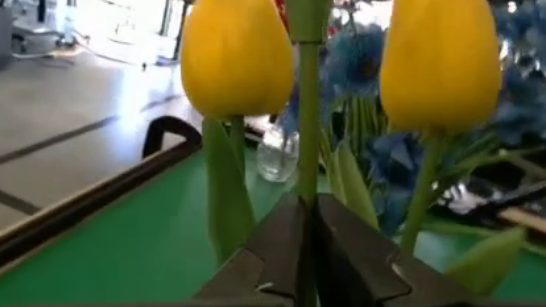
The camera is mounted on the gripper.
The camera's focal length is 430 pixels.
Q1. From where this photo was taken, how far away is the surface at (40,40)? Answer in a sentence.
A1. It's 377.9 centimetres away.

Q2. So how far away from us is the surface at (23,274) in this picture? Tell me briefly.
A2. Approximately 41.1 centimetres.

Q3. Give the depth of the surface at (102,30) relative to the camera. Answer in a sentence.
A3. That's 464.1 centimetres.

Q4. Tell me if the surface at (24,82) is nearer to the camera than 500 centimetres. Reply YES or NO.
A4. YES

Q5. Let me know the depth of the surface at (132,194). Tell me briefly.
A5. Looks like 59.9 centimetres.

